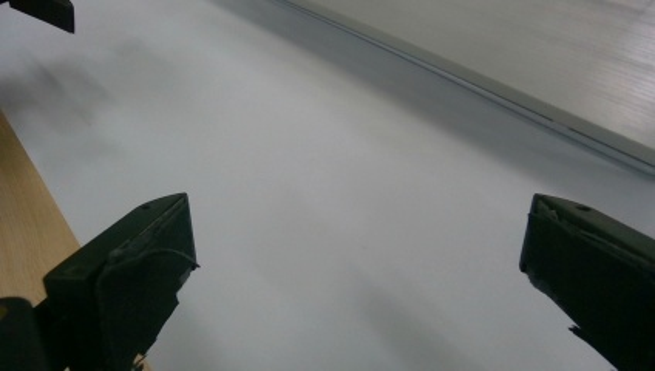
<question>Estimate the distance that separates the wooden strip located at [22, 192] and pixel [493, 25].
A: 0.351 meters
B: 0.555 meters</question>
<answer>A</answer>
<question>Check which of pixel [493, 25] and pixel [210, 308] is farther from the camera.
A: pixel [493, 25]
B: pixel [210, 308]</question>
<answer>A</answer>
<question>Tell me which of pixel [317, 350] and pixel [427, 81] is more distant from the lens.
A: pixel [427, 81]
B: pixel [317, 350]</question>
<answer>A</answer>
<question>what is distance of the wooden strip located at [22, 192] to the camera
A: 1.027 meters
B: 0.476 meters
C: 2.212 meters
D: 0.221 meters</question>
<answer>D</answer>
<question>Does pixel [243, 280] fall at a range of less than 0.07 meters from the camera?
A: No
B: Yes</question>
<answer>A</answer>
